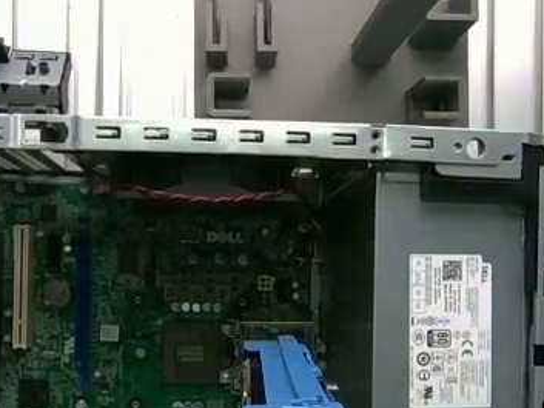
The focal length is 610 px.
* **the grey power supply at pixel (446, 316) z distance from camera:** 30.3 centimetres
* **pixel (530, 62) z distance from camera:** 49.4 centimetres
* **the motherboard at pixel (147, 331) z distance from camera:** 42.3 centimetres
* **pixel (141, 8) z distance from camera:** 46.8 centimetres
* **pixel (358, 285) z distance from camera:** 33.5 centimetres
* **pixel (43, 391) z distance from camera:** 41.0 centimetres
